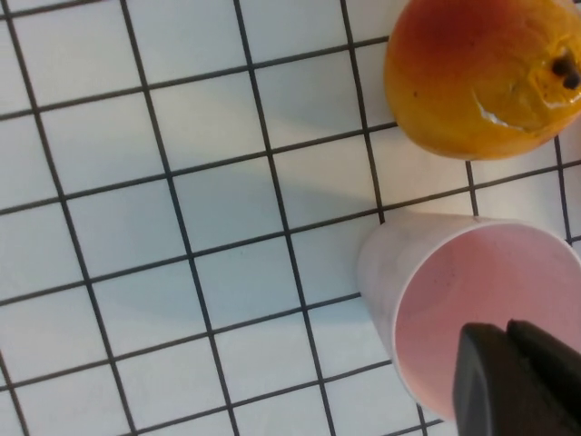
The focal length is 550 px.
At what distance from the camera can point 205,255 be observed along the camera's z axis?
27.3 cm

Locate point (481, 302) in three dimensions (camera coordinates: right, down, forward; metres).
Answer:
(0.092, 0.038, 0.269)

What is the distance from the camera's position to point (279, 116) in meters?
0.272

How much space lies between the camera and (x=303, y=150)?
10.85 inches

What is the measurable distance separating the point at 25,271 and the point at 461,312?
21.2 centimetres

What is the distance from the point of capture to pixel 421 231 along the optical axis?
0.214 m

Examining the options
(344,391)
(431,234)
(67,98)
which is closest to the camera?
(431,234)

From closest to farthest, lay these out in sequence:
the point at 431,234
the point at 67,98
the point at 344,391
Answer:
1. the point at 431,234
2. the point at 67,98
3. the point at 344,391

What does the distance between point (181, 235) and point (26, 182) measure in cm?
7.4

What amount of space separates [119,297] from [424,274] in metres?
0.155

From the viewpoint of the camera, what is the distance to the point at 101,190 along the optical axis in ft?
0.861

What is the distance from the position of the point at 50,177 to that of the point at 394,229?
0.161 metres

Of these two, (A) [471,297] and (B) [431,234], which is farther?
(A) [471,297]

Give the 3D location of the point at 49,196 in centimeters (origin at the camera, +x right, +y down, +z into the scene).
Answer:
(-11.4, -1.3, 26.0)

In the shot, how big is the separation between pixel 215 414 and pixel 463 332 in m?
0.203

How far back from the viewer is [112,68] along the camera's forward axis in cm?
25.7

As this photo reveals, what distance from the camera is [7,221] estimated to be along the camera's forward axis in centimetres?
26.0

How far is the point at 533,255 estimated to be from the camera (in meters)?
0.230

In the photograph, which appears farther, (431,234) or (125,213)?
(125,213)

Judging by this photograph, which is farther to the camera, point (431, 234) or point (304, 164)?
point (304, 164)

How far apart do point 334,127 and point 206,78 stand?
6.7 centimetres

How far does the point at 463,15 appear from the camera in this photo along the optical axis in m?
0.205

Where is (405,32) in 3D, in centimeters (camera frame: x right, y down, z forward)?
(4.6, -7.9, 22.8)
